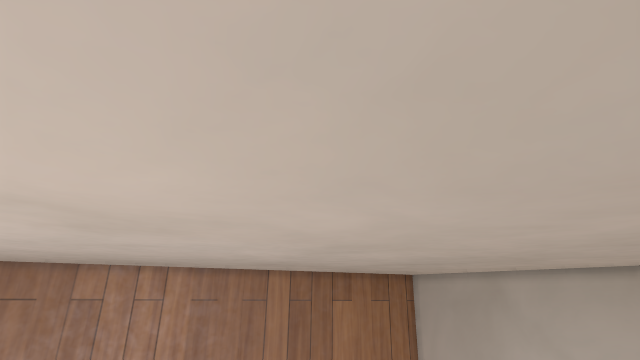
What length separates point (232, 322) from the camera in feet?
5.114

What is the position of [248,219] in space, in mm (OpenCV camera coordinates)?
(-86, 47, 387)

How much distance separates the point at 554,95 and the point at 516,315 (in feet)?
4.897

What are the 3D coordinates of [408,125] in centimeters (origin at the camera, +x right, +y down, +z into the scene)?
(4.3, -2.6, 15.5)

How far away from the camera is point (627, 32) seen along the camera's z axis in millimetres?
97

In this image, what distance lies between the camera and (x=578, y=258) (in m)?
0.787

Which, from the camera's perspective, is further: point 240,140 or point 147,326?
point 147,326

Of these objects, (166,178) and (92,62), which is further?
(166,178)

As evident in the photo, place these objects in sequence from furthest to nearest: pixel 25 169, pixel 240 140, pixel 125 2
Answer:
pixel 25 169 → pixel 240 140 → pixel 125 2

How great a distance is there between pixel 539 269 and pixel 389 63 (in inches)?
57.03

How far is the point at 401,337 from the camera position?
72.18 inches

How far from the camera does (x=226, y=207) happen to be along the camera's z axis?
1.077ft

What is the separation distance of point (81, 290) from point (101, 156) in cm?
157.0

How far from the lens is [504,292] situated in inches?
54.02

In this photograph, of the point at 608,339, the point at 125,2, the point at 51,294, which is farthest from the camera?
the point at 51,294

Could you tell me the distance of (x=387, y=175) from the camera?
0.226 meters

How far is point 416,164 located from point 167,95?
0.477ft

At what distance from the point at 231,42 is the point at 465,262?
40.43 inches

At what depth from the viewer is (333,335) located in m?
1.706

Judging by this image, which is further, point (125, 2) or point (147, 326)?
point (147, 326)

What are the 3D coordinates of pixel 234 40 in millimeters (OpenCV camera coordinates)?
(-27, -45, 103)

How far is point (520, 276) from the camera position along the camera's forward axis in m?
1.313

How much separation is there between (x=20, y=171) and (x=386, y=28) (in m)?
0.273
